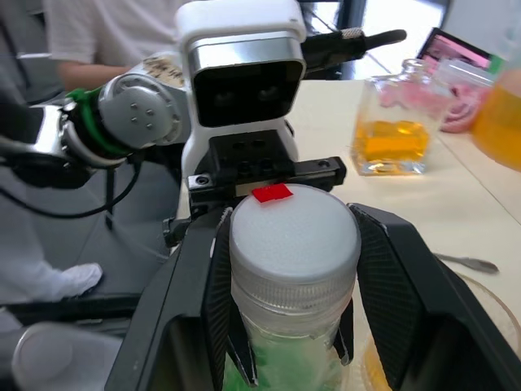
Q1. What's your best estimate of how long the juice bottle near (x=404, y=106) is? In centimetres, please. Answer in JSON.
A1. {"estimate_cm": 14.2}

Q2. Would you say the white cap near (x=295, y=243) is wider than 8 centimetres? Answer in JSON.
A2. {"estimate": false}

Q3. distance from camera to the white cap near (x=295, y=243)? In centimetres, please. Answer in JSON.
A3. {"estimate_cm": 8.4}

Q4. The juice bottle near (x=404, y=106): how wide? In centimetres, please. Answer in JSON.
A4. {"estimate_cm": 9.8}

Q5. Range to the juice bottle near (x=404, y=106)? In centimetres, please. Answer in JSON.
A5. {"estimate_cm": 37.8}

